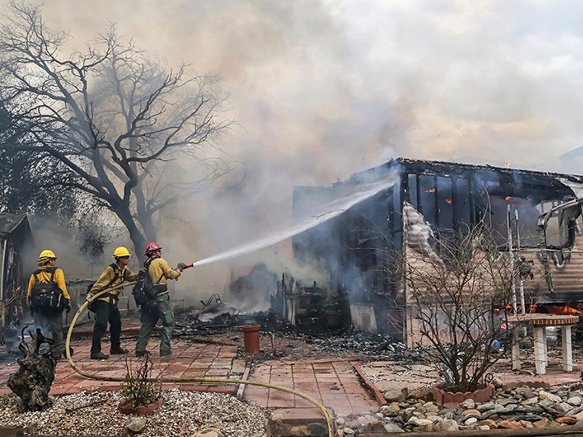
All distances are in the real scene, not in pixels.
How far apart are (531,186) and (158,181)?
13660 mm

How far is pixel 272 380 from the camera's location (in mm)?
6391

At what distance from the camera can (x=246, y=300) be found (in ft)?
56.7

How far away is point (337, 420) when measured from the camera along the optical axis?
15.5 ft

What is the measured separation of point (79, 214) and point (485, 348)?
17388 mm

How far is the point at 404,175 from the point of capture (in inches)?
402

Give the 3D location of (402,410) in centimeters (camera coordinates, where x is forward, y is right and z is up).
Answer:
(504, 115, -199)

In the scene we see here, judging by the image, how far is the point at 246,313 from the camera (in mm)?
15140

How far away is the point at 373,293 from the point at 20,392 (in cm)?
763

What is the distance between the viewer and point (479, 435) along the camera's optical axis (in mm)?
3926

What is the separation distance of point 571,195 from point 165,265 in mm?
10485

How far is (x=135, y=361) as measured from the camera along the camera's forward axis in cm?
776

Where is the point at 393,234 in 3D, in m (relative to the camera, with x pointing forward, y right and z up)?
(10.42, 2.19, -0.34)

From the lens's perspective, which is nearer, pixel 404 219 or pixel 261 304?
pixel 404 219

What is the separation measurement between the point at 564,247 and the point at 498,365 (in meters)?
6.38

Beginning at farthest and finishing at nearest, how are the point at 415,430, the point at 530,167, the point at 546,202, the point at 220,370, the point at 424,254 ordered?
1. the point at 530,167
2. the point at 546,202
3. the point at 424,254
4. the point at 220,370
5. the point at 415,430

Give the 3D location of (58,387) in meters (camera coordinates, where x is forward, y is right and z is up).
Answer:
(5.74, -2.65, -1.94)

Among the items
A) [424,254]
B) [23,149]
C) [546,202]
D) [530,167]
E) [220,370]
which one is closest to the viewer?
[220,370]

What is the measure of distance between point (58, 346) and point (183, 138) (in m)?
11.9

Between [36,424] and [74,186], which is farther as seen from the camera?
[74,186]

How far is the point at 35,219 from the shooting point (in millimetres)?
17843

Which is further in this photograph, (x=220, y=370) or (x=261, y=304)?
(x=261, y=304)

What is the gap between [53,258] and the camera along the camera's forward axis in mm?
7710
